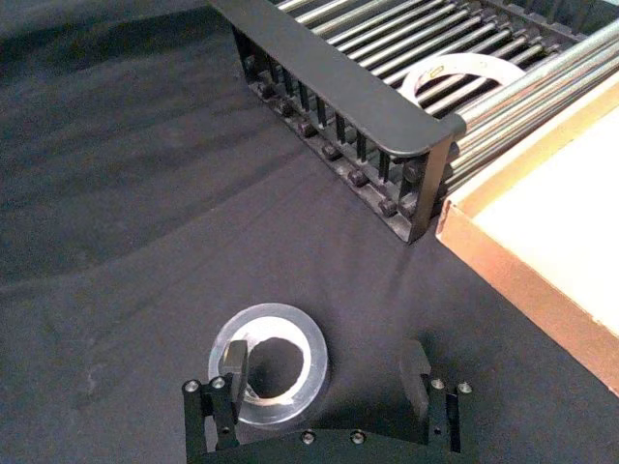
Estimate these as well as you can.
Of the point at (451, 231) and the point at (173, 116), which sits deeper in the scene?
Options: the point at (451, 231) | the point at (173, 116)
Answer: the point at (173, 116)
Tell me the distance from the camera to the silver tape at (270, 363).
Options: 0.208 m | 0.133 m
Answer: 0.208 m
Which is further into the scene, the point at (233, 166) or the point at (219, 56)?
Options: the point at (219, 56) | the point at (233, 166)
Answer: the point at (219, 56)
distance from camera to the point at (343, 183)?
Options: 0.273 m | 0.503 m
Answer: 0.273 m
I need to know if the point at (428, 224) is closer than 0.1 m to the camera.
Options: Yes | No
Answer: No
How far does the point at (290, 276) lie from the point of view of this shot?
Options: 0.237 m | 1.199 m | 0.698 m | 0.407 m
Answer: 0.237 m
